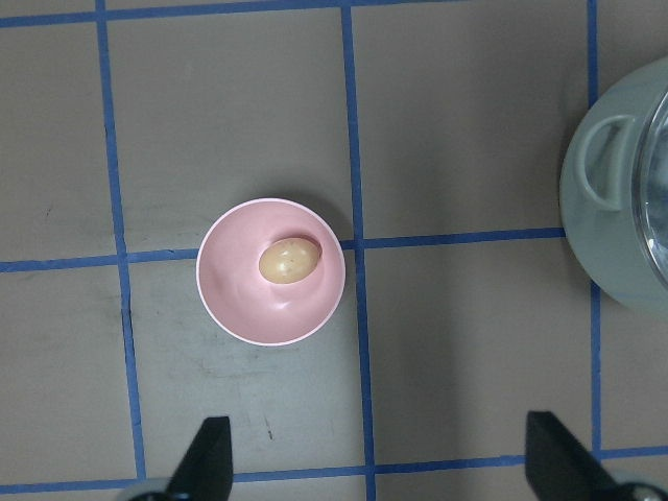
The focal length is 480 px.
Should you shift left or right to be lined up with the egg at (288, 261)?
left
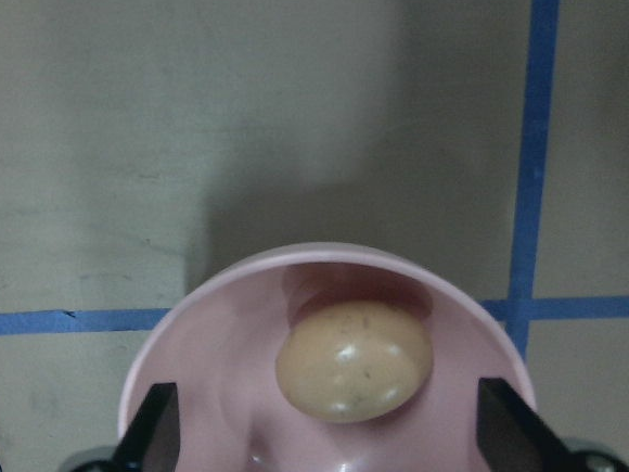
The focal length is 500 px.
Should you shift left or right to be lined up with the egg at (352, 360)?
right
